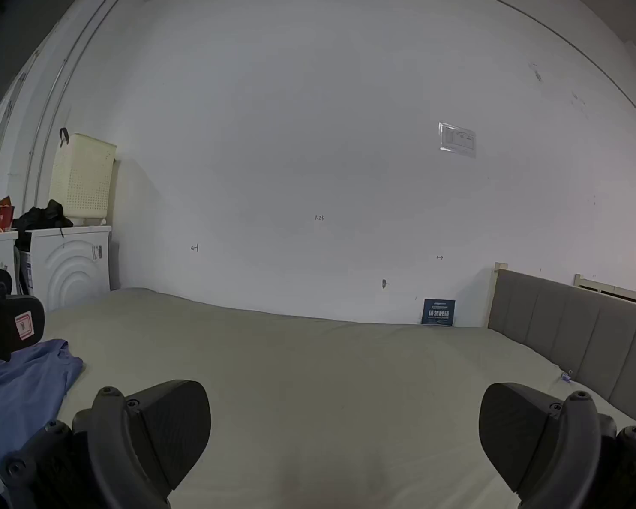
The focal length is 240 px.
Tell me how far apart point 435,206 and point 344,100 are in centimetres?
70.8

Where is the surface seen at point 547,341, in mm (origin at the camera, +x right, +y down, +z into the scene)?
(806, 306, 559)

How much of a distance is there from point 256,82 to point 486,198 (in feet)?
4.538

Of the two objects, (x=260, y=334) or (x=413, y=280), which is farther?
(x=413, y=280)

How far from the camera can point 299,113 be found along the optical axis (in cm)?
109.5

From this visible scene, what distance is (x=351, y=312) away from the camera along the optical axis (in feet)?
3.715

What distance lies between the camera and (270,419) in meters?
0.416

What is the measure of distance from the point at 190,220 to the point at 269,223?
44.1 centimetres

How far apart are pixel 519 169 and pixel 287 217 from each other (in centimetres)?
131.6

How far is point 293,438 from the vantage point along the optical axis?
36.9 cm

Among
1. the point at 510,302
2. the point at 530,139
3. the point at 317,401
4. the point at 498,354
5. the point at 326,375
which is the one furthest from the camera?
the point at 530,139

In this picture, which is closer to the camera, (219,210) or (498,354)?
(498,354)

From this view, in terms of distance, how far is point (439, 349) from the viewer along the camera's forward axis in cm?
77.4

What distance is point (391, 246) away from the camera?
110.2 centimetres

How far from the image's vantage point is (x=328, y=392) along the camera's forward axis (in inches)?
20.74

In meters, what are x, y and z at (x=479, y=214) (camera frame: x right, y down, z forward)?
(0.819, -0.214, 1.054)

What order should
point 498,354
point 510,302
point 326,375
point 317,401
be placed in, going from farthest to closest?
point 510,302 > point 498,354 > point 326,375 > point 317,401

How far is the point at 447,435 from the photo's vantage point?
1.163ft

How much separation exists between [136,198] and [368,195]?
1334 millimetres

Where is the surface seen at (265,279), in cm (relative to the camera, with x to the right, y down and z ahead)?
(-25.4, 12.1, 115.5)

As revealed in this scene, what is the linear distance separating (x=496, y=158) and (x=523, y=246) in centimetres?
52.3

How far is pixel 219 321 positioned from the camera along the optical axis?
925mm

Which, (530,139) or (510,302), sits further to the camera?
(530,139)
